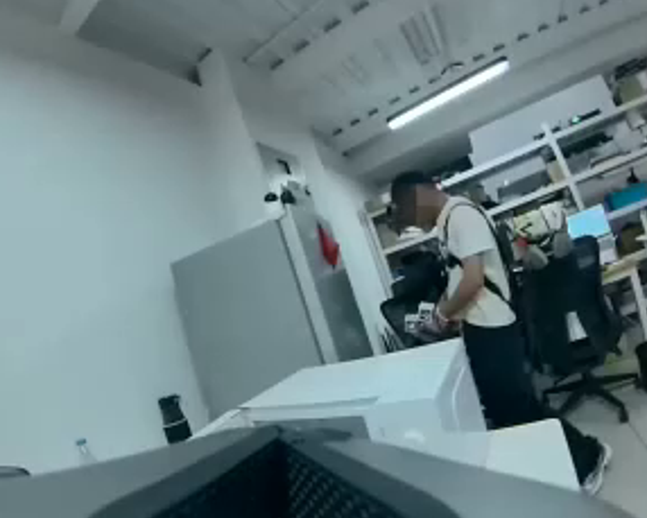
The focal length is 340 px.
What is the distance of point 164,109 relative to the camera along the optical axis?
1685 mm

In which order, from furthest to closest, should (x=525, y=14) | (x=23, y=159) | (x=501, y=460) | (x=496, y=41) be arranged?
(x=496, y=41) → (x=525, y=14) → (x=23, y=159) → (x=501, y=460)

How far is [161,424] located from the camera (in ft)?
3.615

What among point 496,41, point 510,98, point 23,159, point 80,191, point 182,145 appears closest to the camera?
point 23,159

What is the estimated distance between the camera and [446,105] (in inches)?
146.82

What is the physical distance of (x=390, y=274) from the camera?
148.65 inches

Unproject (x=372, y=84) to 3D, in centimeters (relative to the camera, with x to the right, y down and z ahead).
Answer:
(50.5, -170.8, 316.8)

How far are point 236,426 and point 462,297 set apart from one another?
1.078m

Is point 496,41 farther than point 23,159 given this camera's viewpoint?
Yes

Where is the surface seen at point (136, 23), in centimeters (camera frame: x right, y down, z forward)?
(-104.2, -137.6, 156.2)

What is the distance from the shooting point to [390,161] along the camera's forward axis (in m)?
4.139

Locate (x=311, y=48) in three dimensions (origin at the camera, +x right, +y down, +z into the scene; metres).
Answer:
(-0.063, -1.569, 2.319)

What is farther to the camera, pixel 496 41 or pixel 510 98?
pixel 510 98

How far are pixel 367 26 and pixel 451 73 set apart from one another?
165.7 cm

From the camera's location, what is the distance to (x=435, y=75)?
3332 mm

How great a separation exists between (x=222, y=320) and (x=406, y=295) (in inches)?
68.50

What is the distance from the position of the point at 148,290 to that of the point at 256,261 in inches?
19.98

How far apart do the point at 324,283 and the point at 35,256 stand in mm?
998

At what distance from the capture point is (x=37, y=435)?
0.733 metres

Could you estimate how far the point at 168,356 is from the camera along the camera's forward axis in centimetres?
123.7

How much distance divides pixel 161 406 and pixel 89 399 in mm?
272

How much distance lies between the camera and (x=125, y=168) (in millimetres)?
1347
